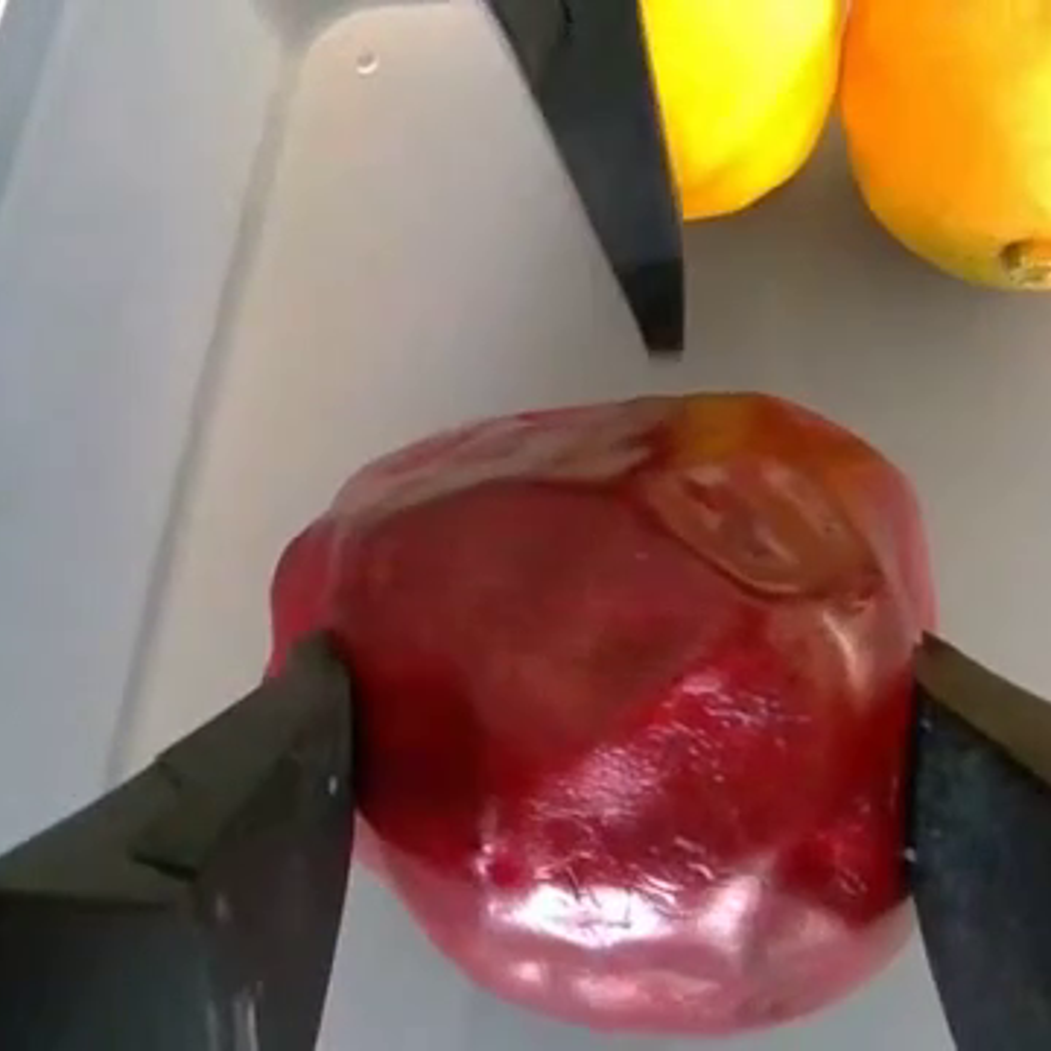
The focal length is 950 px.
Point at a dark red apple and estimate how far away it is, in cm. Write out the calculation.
Pixel: (614, 687)
Endpoints: (360, 713), (912, 713)
Apparent size = 912 - 360 = 552 px
Actual size: about 5.3 cm
Distance = focal length * actual size / apparent size = 950 * 5.3 / 552 = 9.1 cm
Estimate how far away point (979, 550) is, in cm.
13.7
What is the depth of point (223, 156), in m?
0.18
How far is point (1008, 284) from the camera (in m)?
0.14
